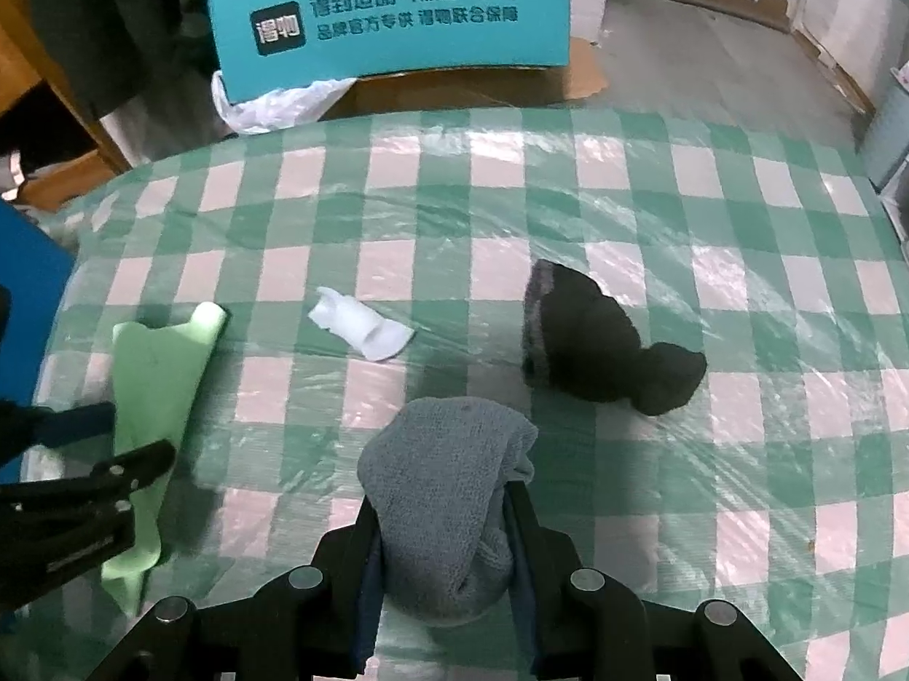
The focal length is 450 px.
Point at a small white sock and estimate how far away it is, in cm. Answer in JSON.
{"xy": [378, 337], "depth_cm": 21.2}
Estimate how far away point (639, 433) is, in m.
0.193
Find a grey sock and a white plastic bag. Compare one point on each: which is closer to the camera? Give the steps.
Grey sock: pixel (435, 476), depth: about 9.8 cm
White plastic bag: pixel (281, 108), depth: about 36.4 cm
Compare the depths: 9.8 < 36.4
Answer: grey sock
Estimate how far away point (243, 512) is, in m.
0.200
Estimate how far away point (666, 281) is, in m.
0.209
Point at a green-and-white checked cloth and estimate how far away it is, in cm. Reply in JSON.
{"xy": [795, 495], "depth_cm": 16.7}
